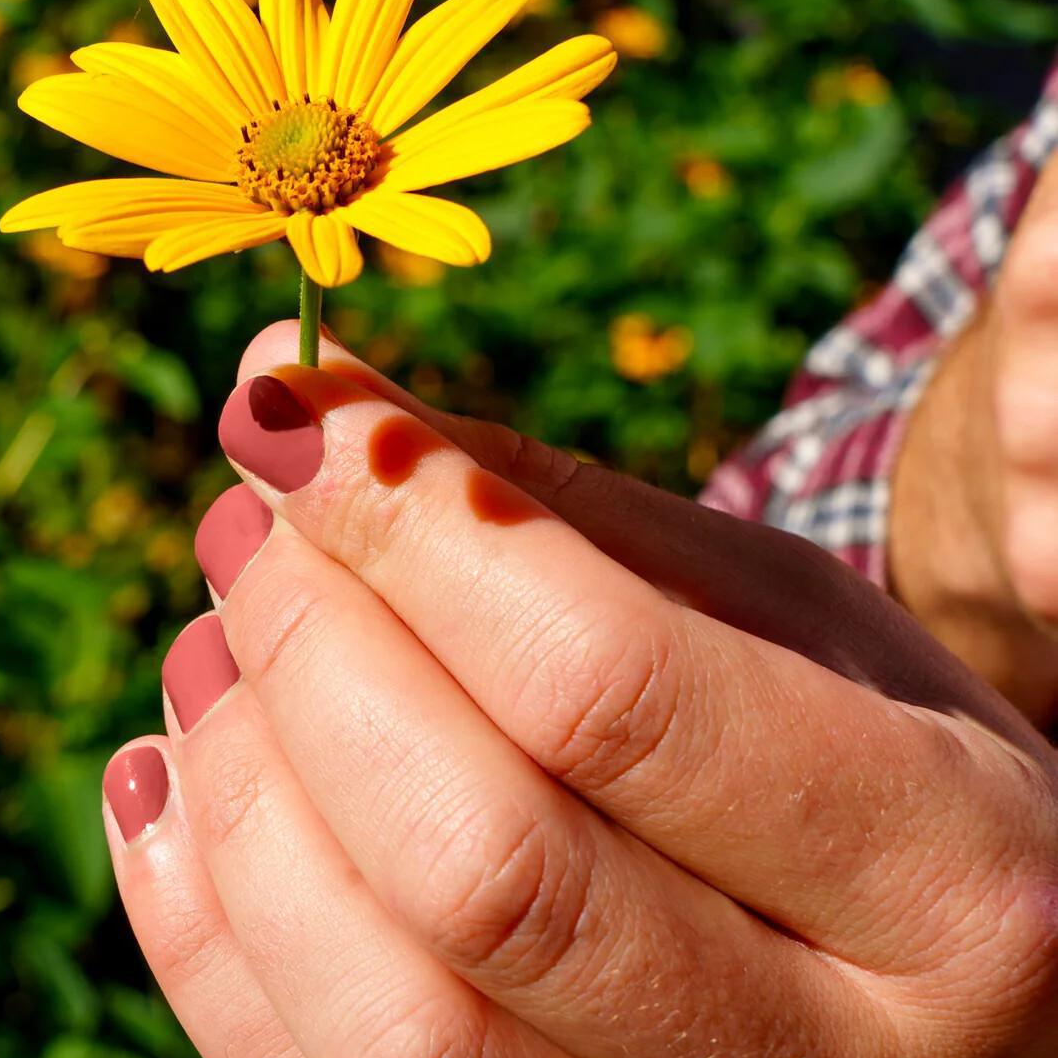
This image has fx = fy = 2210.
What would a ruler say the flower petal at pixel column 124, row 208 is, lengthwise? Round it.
about 0.02 meters

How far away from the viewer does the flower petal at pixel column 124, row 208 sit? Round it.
about 0.19 meters

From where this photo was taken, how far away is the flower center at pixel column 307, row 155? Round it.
about 0.20 meters

